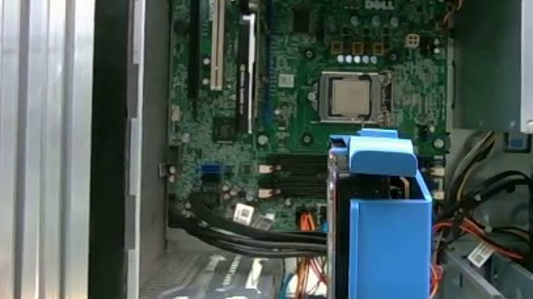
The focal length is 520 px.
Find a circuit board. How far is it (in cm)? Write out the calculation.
Pixel: (339, 57)
Opposite edges: (171, 86), (447, 95)
Apparent span = sqrt((447 - 171)^2 + (95 - 86)^2) = 276 px
True span ≈ 24.4 cm
Depth = focal length * true span / apparent span = 520 * 24.4 / 276 = 46.0 cm
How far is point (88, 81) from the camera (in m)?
0.461
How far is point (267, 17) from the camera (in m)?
0.454
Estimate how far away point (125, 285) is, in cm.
29.7
